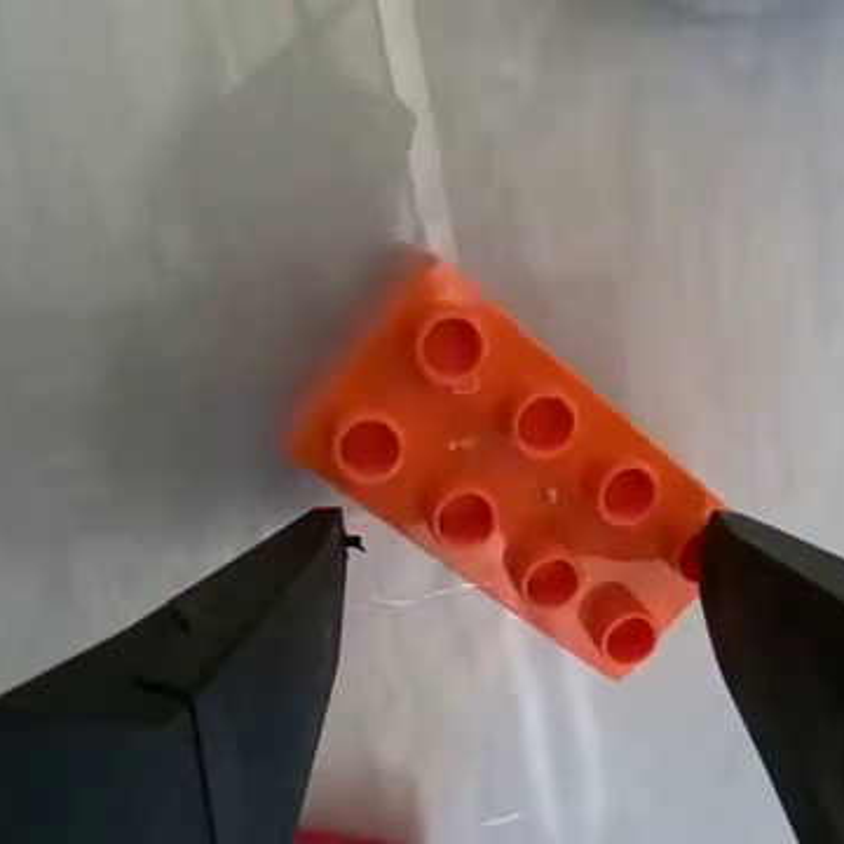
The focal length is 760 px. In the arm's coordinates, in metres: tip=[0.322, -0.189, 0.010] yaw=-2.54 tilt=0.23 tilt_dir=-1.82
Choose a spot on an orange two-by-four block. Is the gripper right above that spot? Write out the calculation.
Orange two-by-four block: at (507, 491)
Spot straight below the gripper: (510, 548)
Offset right in the picture ~ -0.003 m
Offset up in the picture ~ 0.010 m
Picture right, in the arm's axes = (cos(yaw), sin(yaw)) = (cos(-2.54), sin(-2.54)) = (-0.824, -0.566)
Picture up, in the arm's axes = (-sin(yaw), cos(yaw)) = (0.566, -0.824)
Move = offset right * picture right + offset up * picture up = -0.003 * (-0.824, -0.566) + 0.010 * (0.566, -0.824) = (0.008, -0.007) m
New position = tip + move = (0.322, -0.189) + (0.008, -0.007) = (0.330, -0.196) m
Distance to move = sqrt(0.008**2 + (-0.007)**2) = 0.011 m
Lined up (within 0.02 m)? 0.011 < 0.02, so yes
